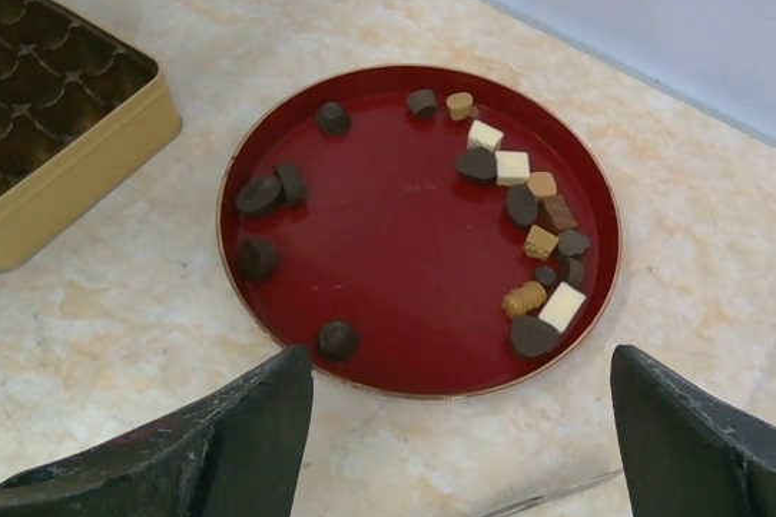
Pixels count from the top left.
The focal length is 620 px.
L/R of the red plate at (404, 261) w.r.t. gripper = left
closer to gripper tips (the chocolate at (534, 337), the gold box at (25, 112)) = the chocolate
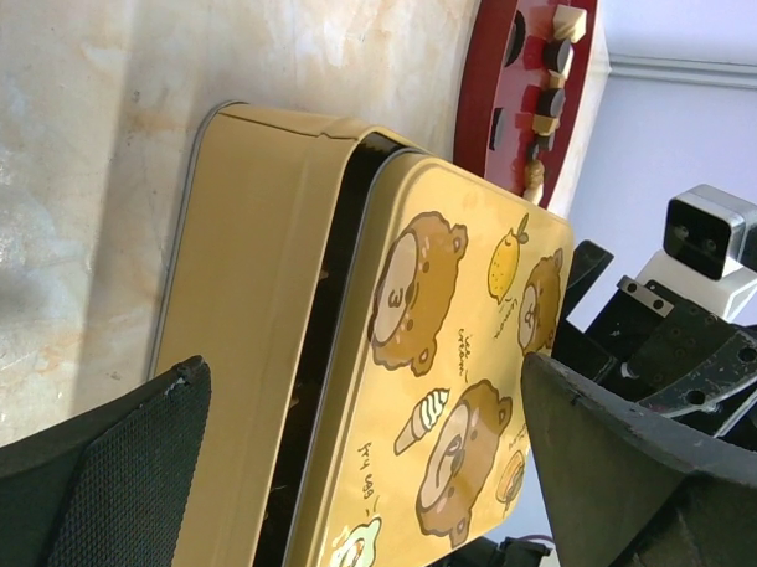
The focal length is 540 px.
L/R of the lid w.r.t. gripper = right
